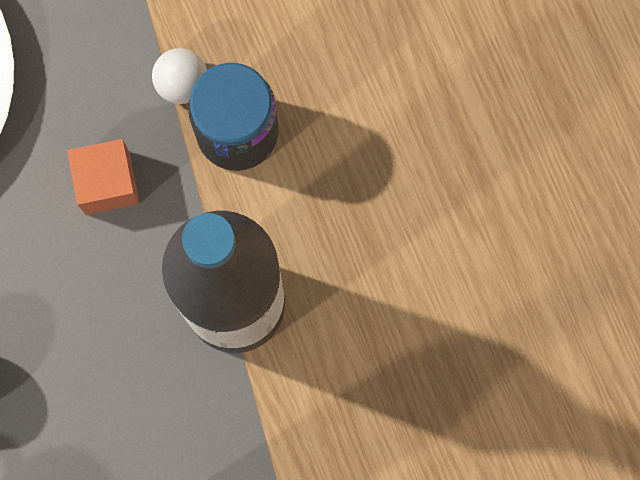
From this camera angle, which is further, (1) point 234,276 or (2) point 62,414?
(2) point 62,414

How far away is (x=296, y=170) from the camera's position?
1233 mm

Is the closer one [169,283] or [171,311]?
[169,283]

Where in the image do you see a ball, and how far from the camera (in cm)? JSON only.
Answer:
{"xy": [177, 74], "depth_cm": 120.2}

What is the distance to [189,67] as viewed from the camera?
3.952ft

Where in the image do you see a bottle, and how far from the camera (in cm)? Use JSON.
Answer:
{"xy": [225, 280], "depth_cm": 98.1}

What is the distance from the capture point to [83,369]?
120.8 centimetres

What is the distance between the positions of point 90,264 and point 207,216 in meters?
0.321

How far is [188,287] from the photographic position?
999 mm

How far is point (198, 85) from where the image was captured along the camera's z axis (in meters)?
1.147

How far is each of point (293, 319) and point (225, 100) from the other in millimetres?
182

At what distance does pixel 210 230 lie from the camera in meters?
0.920

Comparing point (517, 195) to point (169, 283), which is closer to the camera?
point (169, 283)

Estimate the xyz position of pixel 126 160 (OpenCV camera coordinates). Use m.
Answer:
(-0.145, -0.060, 1.191)

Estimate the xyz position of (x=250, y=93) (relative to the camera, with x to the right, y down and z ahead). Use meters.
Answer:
(-0.050, -0.106, 1.146)

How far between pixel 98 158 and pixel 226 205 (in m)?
0.107

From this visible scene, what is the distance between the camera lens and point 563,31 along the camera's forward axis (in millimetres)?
1252

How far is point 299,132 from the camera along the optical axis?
4.063ft

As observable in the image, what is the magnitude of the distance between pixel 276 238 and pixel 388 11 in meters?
0.202
